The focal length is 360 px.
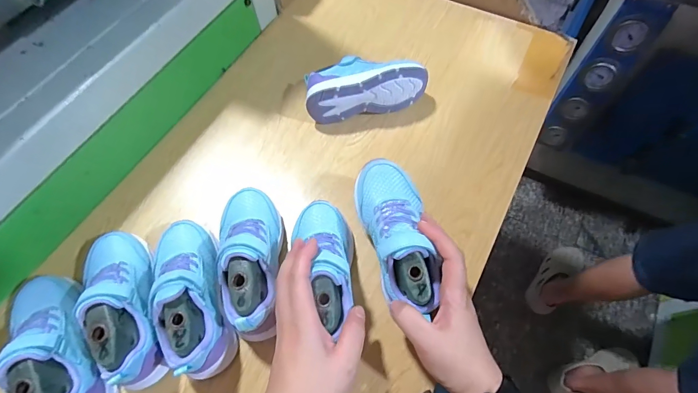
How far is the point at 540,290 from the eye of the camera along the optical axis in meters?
1.086

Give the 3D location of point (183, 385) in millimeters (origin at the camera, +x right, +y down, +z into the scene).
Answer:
(-172, 197, 372)

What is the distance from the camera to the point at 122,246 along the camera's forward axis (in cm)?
40.4

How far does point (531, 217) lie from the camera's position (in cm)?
125.8

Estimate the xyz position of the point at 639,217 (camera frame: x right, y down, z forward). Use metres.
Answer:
(0.966, 0.069, 1.187)

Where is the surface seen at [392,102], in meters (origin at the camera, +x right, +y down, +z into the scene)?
(0.061, -0.133, 0.505)

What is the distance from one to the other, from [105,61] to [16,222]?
20.4 centimetres

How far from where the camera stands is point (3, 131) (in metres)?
0.368

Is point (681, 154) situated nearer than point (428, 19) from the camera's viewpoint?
No

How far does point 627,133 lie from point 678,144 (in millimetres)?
118

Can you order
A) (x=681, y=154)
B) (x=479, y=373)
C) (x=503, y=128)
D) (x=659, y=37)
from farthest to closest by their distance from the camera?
(x=681, y=154)
(x=659, y=37)
(x=503, y=128)
(x=479, y=373)

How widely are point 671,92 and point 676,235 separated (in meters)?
0.492

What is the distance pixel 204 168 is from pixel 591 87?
2.934 ft

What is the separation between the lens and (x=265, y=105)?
54.2 cm

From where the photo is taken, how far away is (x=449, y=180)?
0.475 meters

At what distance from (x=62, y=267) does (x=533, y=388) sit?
3.818 feet

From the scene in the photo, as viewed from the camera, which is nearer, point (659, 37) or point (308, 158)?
point (308, 158)

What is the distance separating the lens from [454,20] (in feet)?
1.984

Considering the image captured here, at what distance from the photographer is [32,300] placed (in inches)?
14.78

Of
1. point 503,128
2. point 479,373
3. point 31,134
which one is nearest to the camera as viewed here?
point 479,373

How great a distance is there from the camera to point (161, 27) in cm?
44.6

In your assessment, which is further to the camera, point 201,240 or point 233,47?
point 233,47

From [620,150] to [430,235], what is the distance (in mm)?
1025
